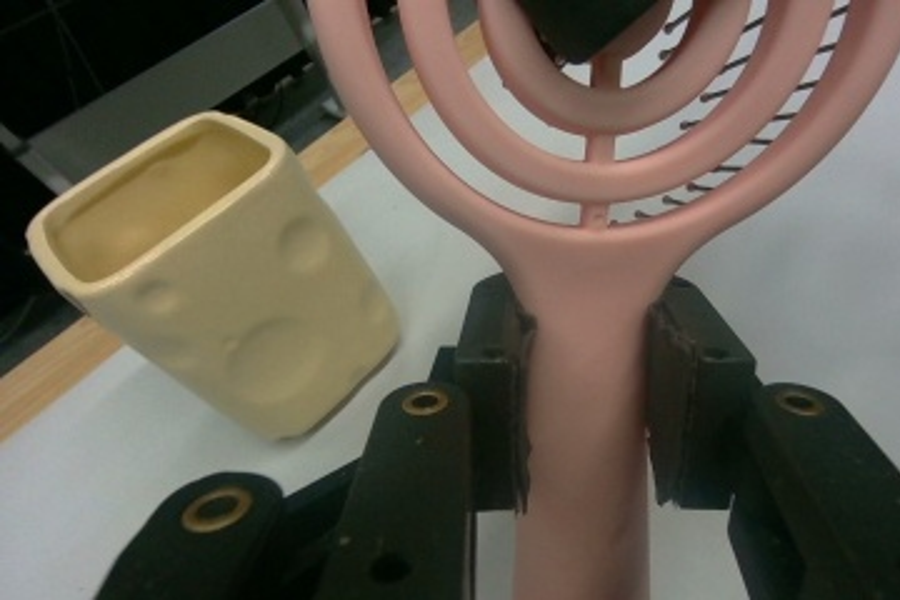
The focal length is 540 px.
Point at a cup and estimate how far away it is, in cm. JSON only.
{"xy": [196, 248], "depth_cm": 17.1}
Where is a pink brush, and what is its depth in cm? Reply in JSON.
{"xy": [591, 268], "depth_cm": 7.9}
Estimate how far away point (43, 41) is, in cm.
124.6
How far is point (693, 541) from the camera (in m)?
0.18
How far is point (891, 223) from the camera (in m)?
0.25
